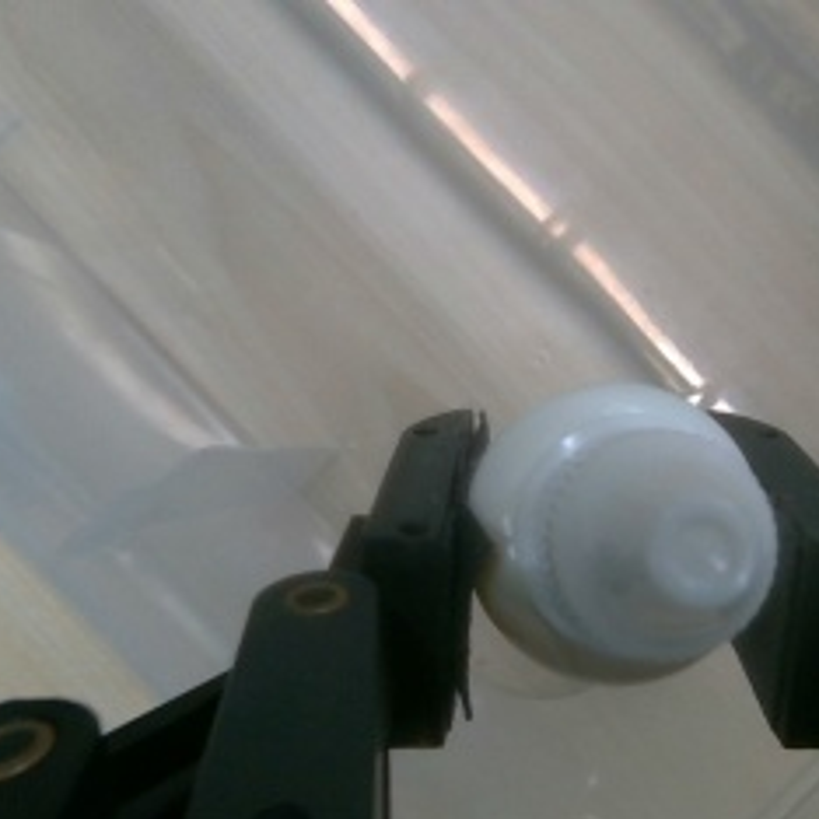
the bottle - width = 3.1 centimeters
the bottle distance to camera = 7.3 centimeters
